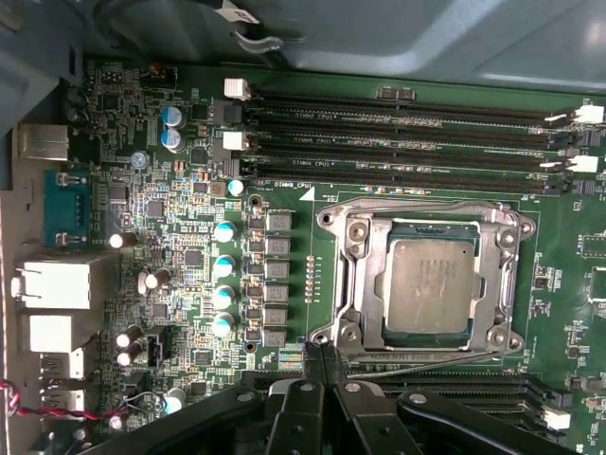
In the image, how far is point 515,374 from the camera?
184 millimetres

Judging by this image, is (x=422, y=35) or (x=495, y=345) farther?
(x=495, y=345)

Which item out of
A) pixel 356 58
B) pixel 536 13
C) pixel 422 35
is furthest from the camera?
pixel 356 58

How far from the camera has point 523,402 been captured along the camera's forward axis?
0.180 meters

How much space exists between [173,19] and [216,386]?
152 millimetres

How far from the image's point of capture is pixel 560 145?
6.60 inches

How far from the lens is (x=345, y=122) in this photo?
0.543 feet

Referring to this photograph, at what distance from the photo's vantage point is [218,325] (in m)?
0.164

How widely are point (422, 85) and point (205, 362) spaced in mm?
160

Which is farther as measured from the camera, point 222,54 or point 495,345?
point 495,345

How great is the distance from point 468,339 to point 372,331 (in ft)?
0.154

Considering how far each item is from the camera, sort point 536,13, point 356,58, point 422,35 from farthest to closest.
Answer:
point 356,58 > point 422,35 > point 536,13

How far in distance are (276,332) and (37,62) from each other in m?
0.128

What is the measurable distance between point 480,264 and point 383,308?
4.9 cm

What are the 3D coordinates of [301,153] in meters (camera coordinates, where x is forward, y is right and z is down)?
(0.166, 0.000, -0.036)

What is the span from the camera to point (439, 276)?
0.169 meters

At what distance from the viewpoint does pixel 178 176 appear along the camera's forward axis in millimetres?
165

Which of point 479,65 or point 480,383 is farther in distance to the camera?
point 480,383

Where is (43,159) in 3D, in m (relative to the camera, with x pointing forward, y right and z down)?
(0.146, -0.102, -0.029)

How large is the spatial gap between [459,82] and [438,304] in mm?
102

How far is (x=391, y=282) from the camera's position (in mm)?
168

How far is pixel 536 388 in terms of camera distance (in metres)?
0.176

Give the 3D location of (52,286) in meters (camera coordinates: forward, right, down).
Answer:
(0.136, -0.091, 0.019)
